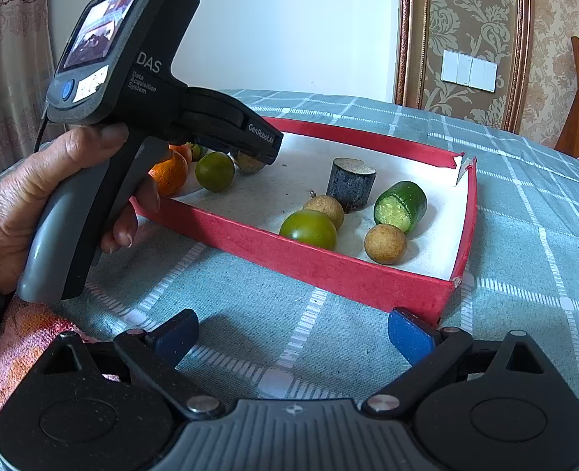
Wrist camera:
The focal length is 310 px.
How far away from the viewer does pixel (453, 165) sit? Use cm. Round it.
The camera is 26 cm from pixel (453, 165).
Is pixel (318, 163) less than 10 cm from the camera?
No
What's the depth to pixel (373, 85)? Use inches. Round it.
It's 31 in away.
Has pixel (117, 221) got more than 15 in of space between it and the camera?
No
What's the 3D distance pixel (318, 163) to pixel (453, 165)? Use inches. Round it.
~5 in
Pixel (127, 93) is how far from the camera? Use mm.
It's roughly 111 mm from the lens.
